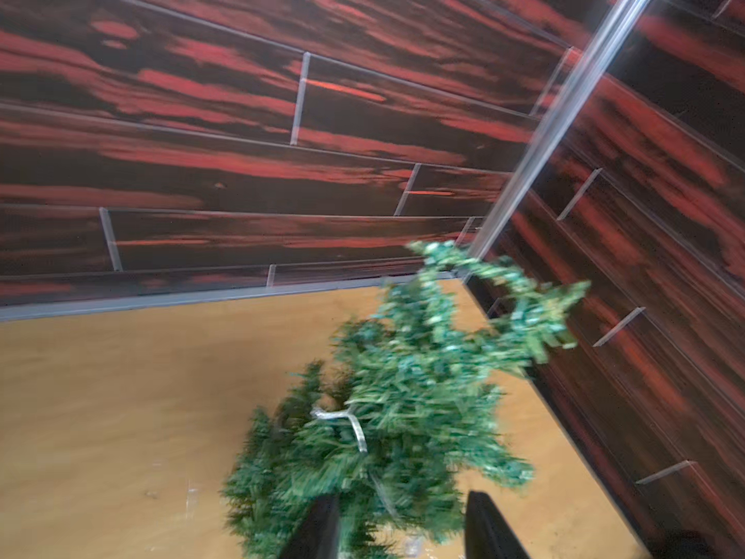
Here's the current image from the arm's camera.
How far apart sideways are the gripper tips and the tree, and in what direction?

1.2 centimeters right

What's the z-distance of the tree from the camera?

about 19.0 centimeters

